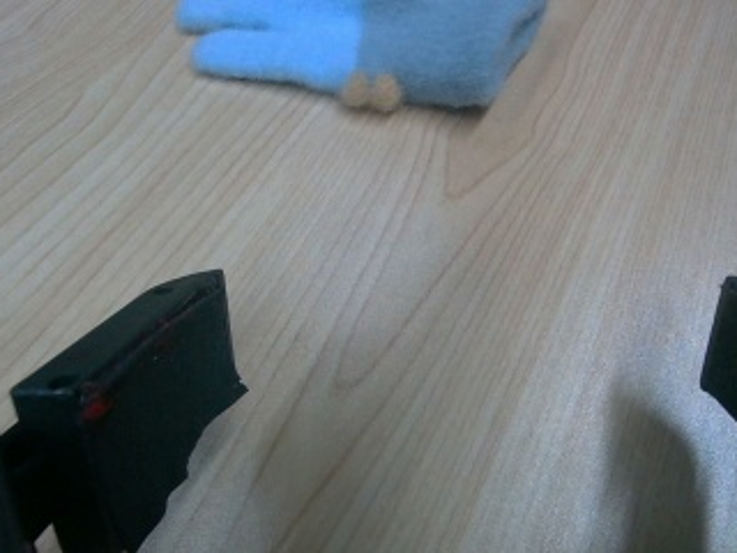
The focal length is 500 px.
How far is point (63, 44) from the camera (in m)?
0.180
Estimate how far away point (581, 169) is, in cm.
14.0
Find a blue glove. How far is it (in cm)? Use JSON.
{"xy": [394, 44], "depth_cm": 14.9}
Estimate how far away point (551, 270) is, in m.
0.123
